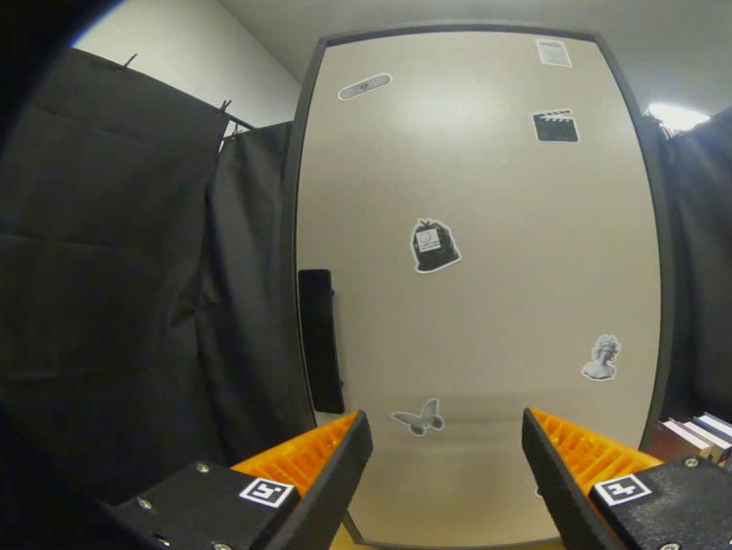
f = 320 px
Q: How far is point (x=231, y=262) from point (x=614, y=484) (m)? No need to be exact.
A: 1.27 m
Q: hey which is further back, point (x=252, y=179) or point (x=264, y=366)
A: Point (x=252, y=179)
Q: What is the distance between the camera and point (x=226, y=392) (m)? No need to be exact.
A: 1.06 m
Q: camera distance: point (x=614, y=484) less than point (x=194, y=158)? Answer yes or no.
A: Yes
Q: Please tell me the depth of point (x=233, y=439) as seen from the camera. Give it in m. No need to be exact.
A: 1.01 m
